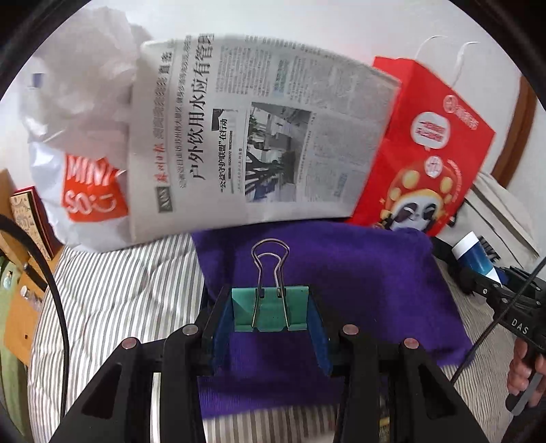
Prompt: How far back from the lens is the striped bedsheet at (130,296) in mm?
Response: Approx. 194mm

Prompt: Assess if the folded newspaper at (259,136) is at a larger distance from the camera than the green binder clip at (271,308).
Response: Yes

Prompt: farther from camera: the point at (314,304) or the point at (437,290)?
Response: The point at (437,290)

